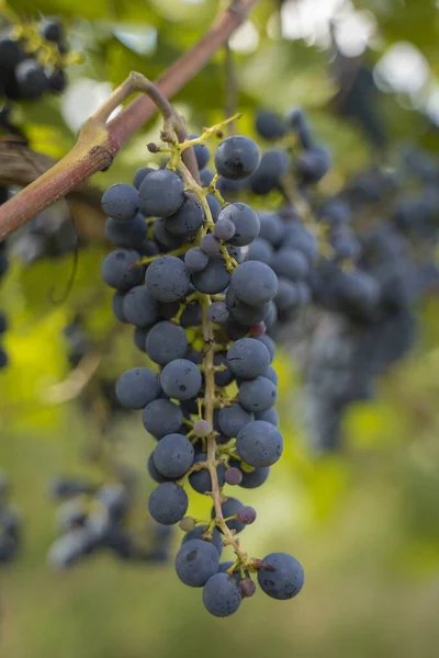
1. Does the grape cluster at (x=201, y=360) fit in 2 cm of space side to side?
no
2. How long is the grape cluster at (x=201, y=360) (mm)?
150 mm
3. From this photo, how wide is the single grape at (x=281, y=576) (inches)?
0.5 in
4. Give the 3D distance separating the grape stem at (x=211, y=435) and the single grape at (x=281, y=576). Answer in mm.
49 mm
